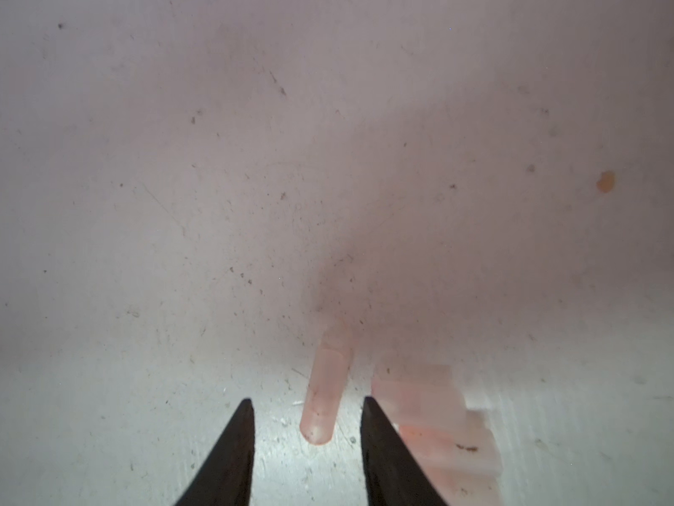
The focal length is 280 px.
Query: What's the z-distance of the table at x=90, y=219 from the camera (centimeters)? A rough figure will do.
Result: 15
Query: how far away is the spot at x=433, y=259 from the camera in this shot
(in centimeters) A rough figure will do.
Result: 13
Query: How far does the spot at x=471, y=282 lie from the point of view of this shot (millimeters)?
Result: 129
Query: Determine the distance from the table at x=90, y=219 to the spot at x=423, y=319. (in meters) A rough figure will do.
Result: 0.18
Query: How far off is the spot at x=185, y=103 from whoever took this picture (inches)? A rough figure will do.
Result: 6
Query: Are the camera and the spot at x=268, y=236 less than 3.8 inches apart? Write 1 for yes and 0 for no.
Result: 0
